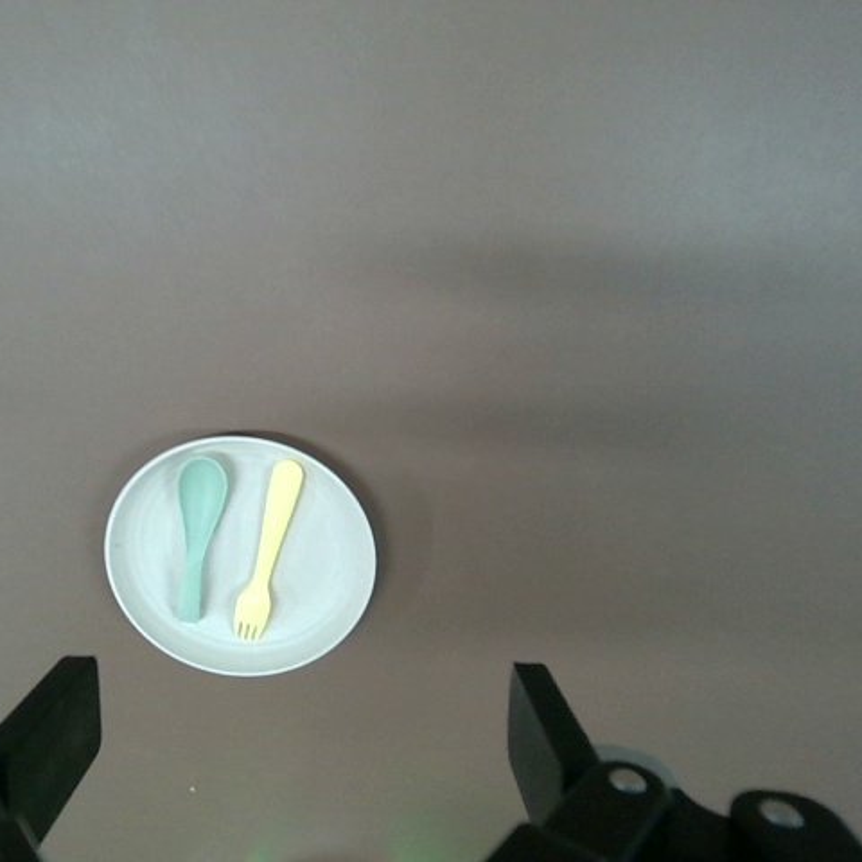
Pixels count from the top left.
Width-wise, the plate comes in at 20 centimetres.
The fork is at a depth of 53 centimetres.
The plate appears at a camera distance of 53 centimetres.
